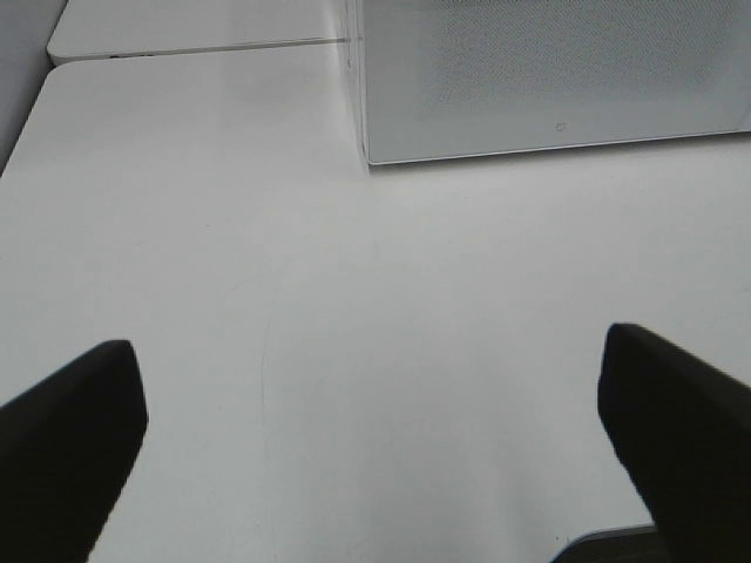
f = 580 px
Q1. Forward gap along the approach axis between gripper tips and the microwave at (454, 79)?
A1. 15.5 inches

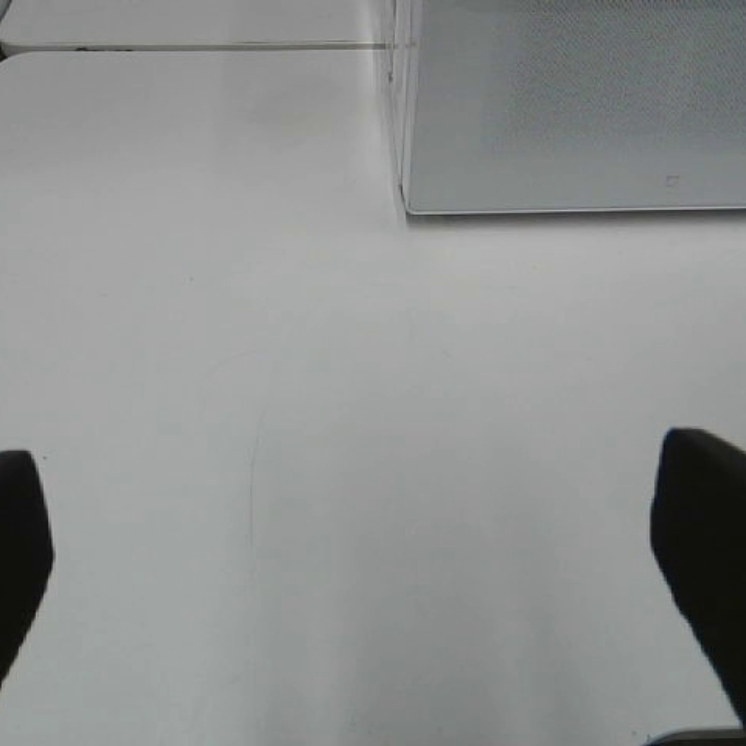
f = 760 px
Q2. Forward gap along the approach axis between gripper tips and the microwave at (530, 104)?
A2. 15.1 inches

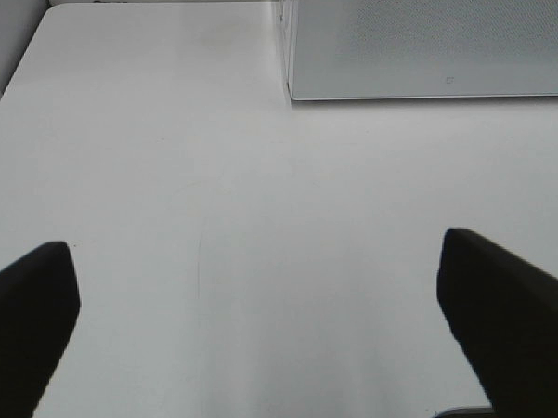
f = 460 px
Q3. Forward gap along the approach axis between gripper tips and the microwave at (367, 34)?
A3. 15.1 inches

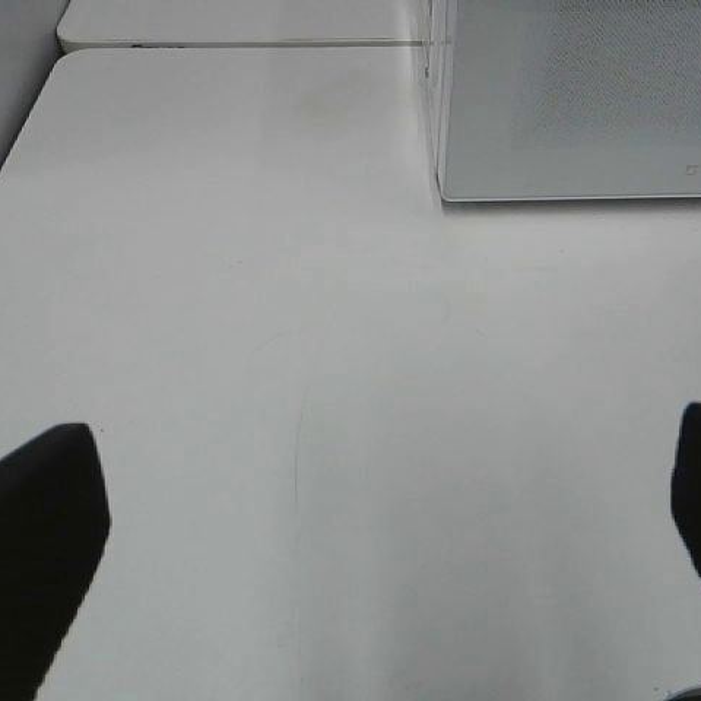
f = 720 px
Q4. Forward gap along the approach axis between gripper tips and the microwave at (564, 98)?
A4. 15.1 inches

